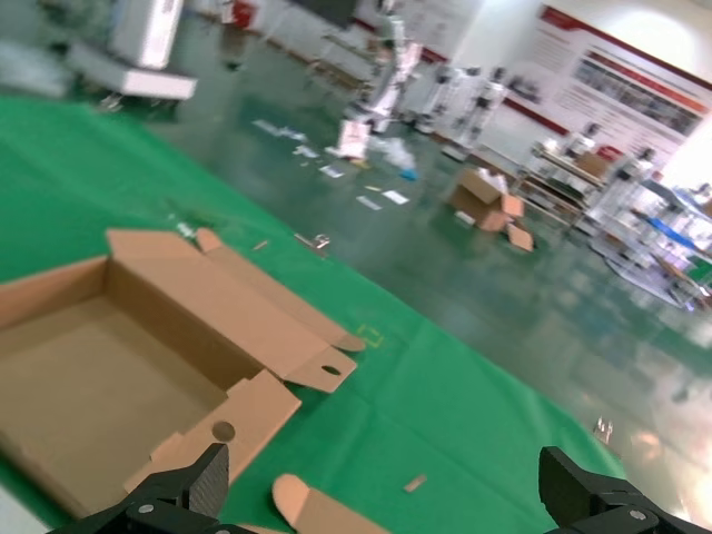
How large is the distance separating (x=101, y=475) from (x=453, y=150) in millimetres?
6569

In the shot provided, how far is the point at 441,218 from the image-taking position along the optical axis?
4.08 metres

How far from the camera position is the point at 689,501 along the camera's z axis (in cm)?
214.8

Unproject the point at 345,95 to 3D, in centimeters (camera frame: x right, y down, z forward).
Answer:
(-18.6, -252.4, 627.6)

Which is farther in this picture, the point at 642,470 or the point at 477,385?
the point at 642,470

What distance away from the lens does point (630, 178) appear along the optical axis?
5.18 m

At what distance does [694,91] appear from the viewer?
17.552 ft

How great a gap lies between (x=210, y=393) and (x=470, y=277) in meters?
2.96

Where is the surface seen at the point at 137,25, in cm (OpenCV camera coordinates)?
(-133.6, -148.2, 260.6)

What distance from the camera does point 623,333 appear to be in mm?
3684

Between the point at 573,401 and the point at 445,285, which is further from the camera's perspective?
the point at 445,285

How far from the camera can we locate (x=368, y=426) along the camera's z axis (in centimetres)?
51.0

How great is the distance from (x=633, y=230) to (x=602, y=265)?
654mm

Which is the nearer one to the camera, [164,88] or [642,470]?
[642,470]

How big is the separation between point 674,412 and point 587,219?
310.1 centimetres

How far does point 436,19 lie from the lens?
6.18 meters

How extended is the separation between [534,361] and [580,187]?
3608 millimetres

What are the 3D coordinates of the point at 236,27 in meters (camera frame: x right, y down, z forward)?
(-1.875, -3.735, 6.648)

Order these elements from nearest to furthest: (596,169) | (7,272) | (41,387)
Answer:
1. (41,387)
2. (7,272)
3. (596,169)

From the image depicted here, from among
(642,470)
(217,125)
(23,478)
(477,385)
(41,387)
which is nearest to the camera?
(23,478)

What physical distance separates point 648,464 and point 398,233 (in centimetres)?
207.8

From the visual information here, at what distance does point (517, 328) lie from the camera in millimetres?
2881

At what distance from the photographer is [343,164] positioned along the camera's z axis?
159.03 inches
